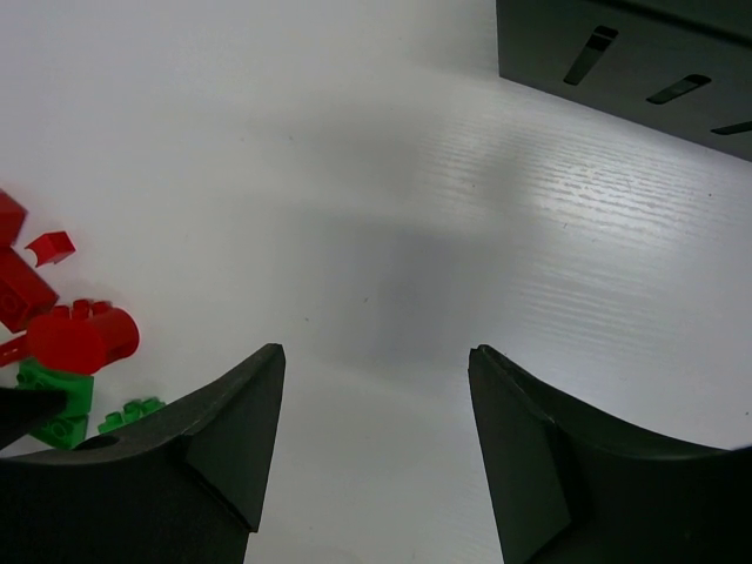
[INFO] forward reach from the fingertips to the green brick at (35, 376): 0.09 metres.
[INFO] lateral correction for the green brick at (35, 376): Left.
